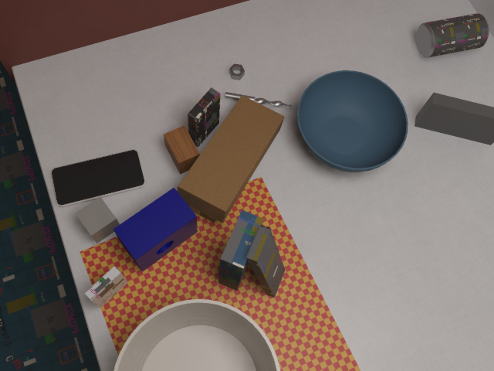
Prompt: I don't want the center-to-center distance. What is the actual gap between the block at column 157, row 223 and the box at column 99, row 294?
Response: ~1.1 inches

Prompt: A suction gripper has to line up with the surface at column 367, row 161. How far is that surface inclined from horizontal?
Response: ~42°

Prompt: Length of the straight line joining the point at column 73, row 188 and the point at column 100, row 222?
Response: ~3.9 inches

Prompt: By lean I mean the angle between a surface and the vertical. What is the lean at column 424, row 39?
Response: ~0°

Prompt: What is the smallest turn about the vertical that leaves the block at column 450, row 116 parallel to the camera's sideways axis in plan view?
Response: ~14°

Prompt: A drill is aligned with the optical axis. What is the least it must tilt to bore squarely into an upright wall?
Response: ~68°

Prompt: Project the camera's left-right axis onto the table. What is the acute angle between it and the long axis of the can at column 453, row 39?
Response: ~15°

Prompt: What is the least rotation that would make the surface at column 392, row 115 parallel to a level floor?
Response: ~62°

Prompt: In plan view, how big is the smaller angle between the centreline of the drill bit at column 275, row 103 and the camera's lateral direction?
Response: ~9°

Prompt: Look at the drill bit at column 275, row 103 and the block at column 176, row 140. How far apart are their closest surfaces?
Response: ~4.2 inches

